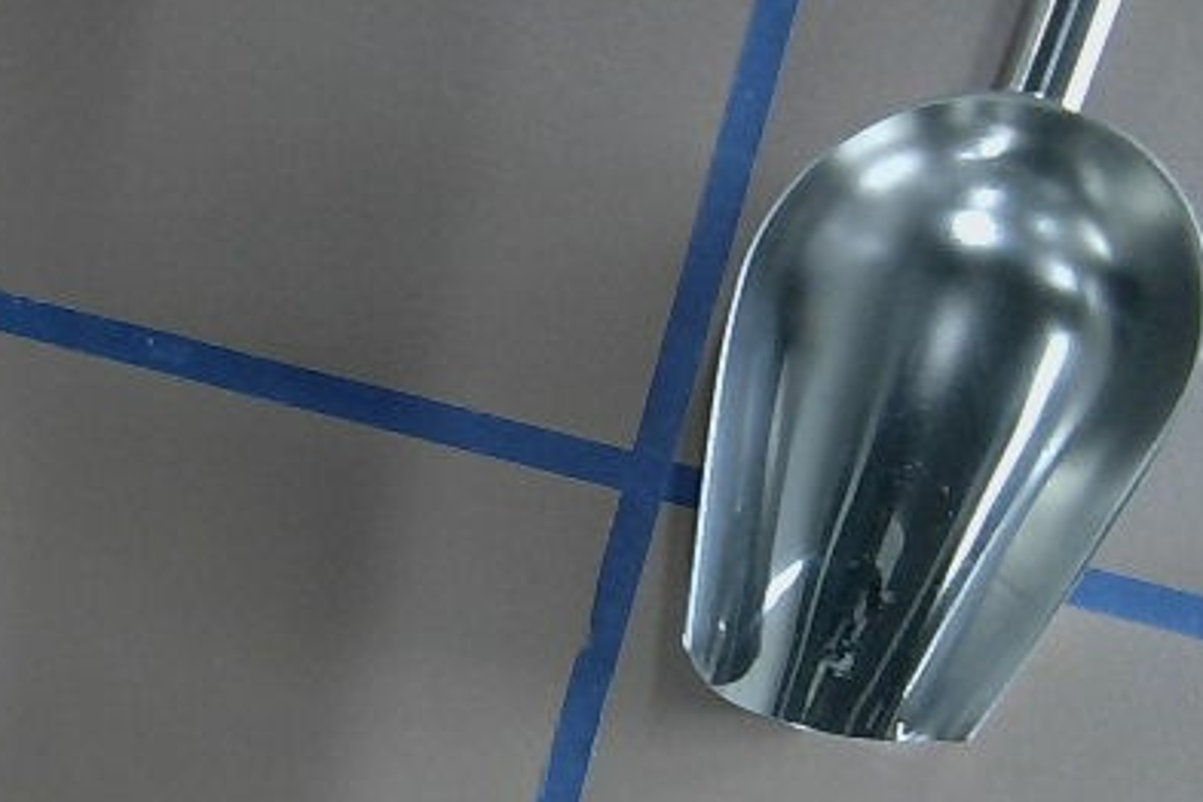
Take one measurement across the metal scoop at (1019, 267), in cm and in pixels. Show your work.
Actual size ≈ 9.0 cm
Opposite edges: (816, 166), (1197, 356)
Apparent size = √((1197 - 816)² + (356 - 166)²) = 426 px
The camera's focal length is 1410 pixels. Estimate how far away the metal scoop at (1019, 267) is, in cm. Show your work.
Distance from the camera = focal length × actual size / apparent size = 1410 × 9.0 / 426 = 29.8 cm
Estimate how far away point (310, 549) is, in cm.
35.2
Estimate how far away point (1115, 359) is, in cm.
30.5
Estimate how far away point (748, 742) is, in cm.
34.8
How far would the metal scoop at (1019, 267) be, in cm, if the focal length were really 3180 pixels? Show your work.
Distance from the camera = focal length × actual size / apparent size = 3180 × 9.0 / 426 = 67.2 cm
